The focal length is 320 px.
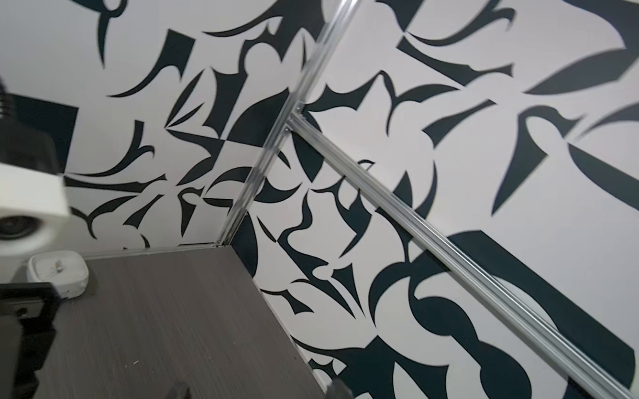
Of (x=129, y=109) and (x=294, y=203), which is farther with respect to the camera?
(x=294, y=203)

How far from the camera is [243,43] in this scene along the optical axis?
657mm

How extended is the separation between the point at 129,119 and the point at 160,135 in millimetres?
75

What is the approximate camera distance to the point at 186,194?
0.791 m

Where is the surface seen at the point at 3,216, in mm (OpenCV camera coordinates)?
(-119, 6, 101)

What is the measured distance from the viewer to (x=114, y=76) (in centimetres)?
51.7

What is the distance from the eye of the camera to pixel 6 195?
0.320ft

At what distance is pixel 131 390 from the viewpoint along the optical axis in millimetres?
476

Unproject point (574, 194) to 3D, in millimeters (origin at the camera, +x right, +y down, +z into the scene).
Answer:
(363, -4, 552)

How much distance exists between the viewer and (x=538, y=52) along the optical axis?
582 mm

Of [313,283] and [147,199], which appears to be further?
[313,283]

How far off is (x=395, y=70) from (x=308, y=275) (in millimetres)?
477

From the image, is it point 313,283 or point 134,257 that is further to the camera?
point 313,283

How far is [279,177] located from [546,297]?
59.6 cm

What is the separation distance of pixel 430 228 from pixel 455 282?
100mm

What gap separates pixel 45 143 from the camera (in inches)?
4.84

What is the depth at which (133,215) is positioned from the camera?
711 mm

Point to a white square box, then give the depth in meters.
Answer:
(58, 272), 0.507 meters
